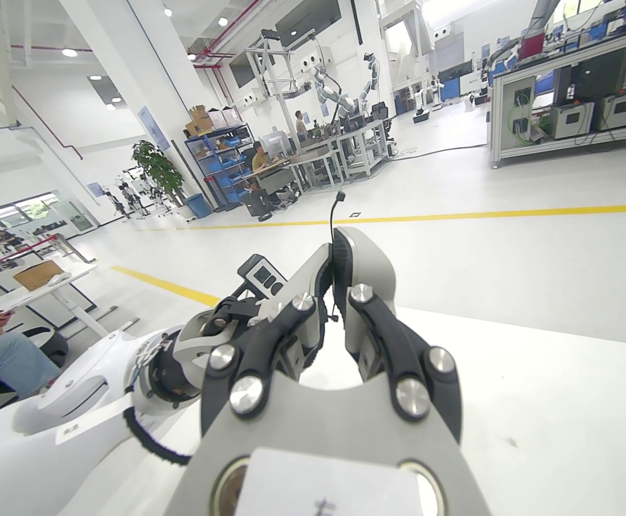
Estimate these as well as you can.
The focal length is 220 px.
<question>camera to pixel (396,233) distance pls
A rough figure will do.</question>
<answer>208 centimeters</answer>
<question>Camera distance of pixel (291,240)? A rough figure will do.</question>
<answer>265 centimeters</answer>
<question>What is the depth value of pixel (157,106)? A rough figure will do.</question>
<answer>400 centimeters</answer>
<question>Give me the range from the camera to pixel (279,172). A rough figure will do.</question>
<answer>410 centimeters</answer>
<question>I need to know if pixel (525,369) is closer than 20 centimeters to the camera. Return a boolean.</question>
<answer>false</answer>
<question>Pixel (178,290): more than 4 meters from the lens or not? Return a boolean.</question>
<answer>false</answer>
